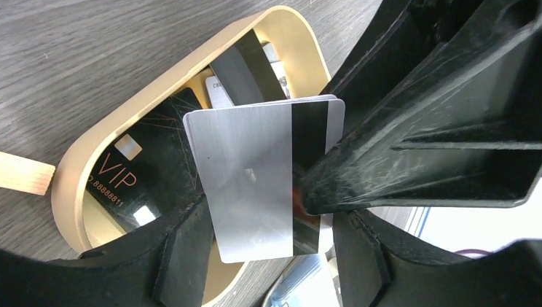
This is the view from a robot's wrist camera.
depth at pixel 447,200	104 mm
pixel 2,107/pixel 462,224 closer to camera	pixel 2,107
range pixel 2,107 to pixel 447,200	174 mm
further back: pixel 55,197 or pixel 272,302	pixel 272,302
